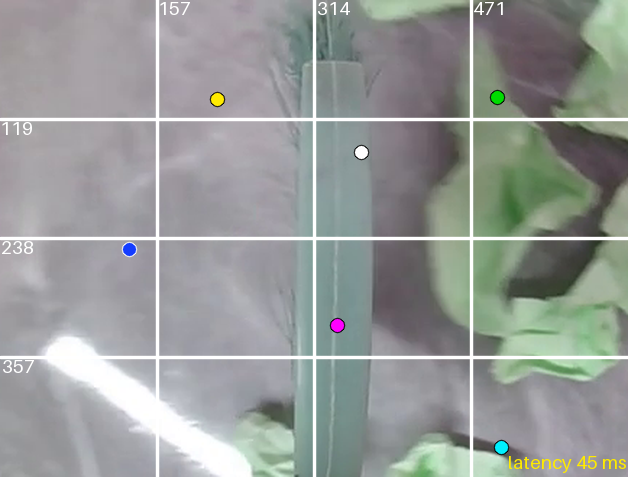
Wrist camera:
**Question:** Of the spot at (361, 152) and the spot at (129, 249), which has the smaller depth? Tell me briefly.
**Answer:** Should be the spot at (361, 152).

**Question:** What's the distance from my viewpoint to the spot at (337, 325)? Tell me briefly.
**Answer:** 7.4 centimeters from the camera.

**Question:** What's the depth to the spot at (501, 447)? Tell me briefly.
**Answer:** It's roughly 22.4 centimeters from the lens.

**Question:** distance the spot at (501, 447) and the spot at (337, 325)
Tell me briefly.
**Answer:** Roughly 18.0 centimeters.

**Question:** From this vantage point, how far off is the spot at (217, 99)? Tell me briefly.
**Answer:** About 24.9 centimeters.

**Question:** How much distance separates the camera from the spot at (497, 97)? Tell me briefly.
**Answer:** Looks like 22.9 centimeters.

